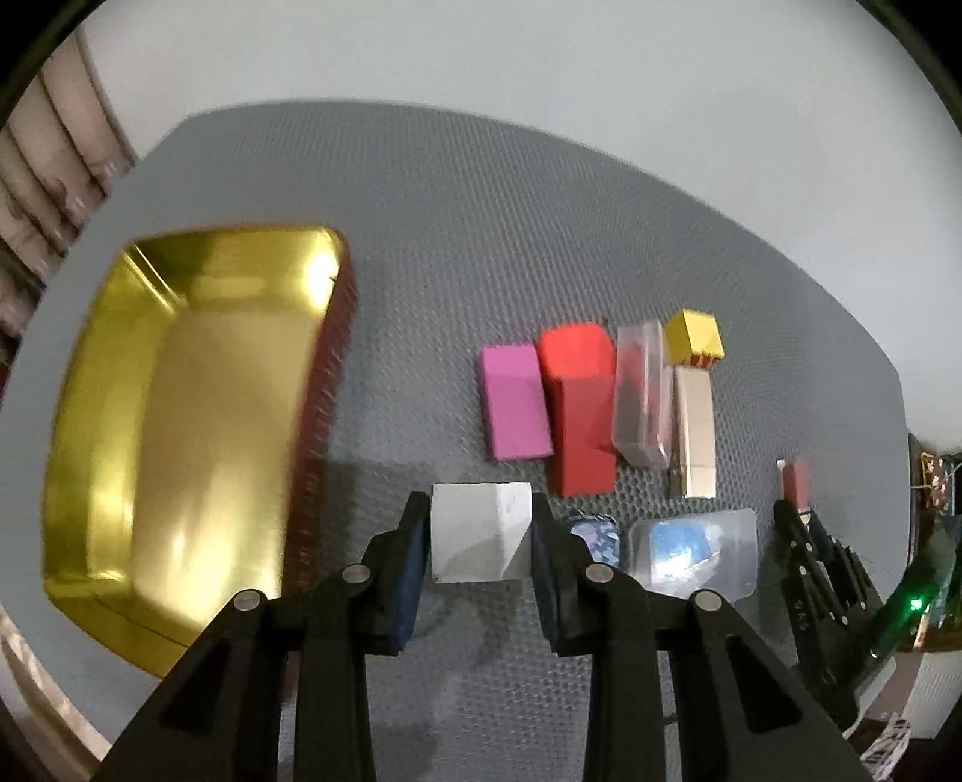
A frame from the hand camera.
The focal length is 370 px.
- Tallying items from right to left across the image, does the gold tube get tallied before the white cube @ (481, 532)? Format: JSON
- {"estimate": "yes"}
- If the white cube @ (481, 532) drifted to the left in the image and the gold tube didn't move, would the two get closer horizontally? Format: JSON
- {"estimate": "no"}
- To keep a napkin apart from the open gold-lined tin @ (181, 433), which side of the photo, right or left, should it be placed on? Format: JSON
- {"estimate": "right"}
